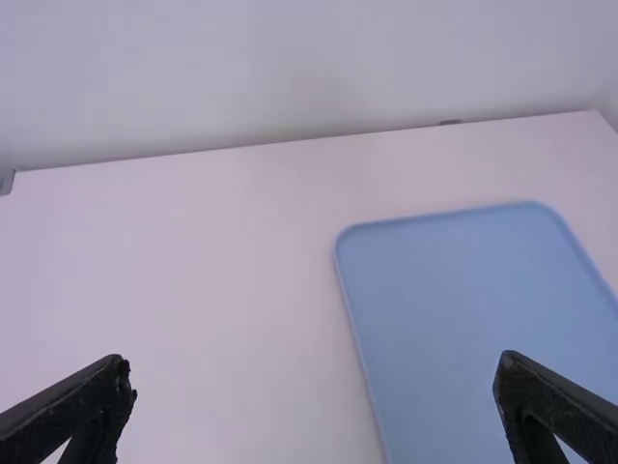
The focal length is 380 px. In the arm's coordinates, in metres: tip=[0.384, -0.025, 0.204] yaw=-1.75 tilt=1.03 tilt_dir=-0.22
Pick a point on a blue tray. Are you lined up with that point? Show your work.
Blue tray: at (447, 290)
Spot straight below the gripper: (292, 446)
Error right in the picture ≈ 0.152 m
Error up in the picture ≈ 0.138 m
Picture right, in the arm's axes = (cos(yaw), sin(yaw)) = (cos(-1.75), sin(-1.75)) = (-0.178, -0.984)
Picture up, in the arm's axes = (-sin(yaw), cos(yaw)) = (0.984, -0.178)
Move = error right * picture right + error up * picture up = 0.152 * (-0.178, -0.984) + 0.138 * (0.984, -0.178) = (0.109, -0.174) m
Goal = tip + move = (0.384, -0.025) + (0.109, -0.174) = (0.493, -0.199) m
Length of the move = sqrt(0.109^2 + (-0.174)^2) = 0.205 m
Lined up (within 0.02 m)? 0.205 >= 0.02, so no
